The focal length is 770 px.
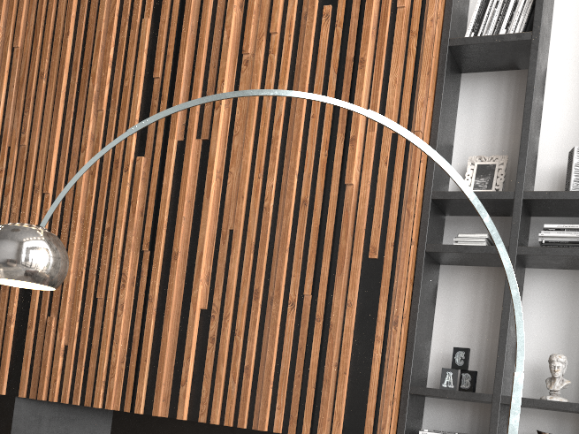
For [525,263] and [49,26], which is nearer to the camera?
[525,263]

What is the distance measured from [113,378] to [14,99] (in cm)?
205

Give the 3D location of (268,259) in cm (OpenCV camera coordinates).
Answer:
(-12, 23, 427)

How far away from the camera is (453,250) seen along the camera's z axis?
401cm

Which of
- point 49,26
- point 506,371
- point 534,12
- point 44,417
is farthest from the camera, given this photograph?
point 49,26

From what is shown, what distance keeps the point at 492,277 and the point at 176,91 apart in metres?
2.13

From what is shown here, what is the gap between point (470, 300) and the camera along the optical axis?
4.23 m

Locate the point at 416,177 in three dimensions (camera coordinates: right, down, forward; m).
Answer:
(0.65, -0.19, 4.05)

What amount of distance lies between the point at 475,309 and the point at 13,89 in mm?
3313

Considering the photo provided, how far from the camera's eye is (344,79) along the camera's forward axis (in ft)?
14.2

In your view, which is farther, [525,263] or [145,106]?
[145,106]

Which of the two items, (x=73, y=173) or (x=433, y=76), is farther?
(x=73, y=173)

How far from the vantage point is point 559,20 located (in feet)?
14.6

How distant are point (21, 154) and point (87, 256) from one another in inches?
35.3

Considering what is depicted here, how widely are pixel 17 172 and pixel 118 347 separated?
145cm

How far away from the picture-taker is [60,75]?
17.0 feet

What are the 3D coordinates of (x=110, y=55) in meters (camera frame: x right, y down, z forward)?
(-1.10, -0.97, 5.05)

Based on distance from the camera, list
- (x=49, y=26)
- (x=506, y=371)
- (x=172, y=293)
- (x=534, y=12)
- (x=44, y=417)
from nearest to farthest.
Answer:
(x=506, y=371) → (x=534, y=12) → (x=172, y=293) → (x=44, y=417) → (x=49, y=26)

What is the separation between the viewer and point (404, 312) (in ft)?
13.0

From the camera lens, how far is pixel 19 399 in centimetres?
479

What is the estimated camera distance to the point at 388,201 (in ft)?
13.3

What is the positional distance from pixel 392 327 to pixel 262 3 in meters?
2.02

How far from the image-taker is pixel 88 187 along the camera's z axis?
4888 millimetres
